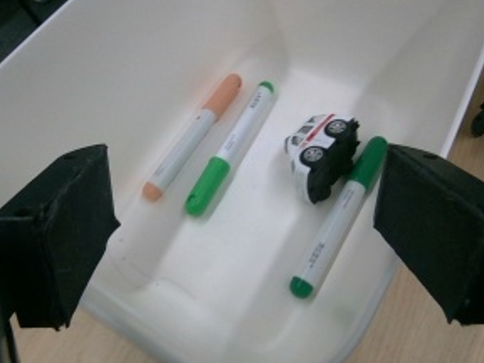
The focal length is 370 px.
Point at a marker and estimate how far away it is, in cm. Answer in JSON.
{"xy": [321, 254], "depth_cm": 23.8}
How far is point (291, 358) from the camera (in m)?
0.22
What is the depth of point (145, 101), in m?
0.27
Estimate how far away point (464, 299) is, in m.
0.07
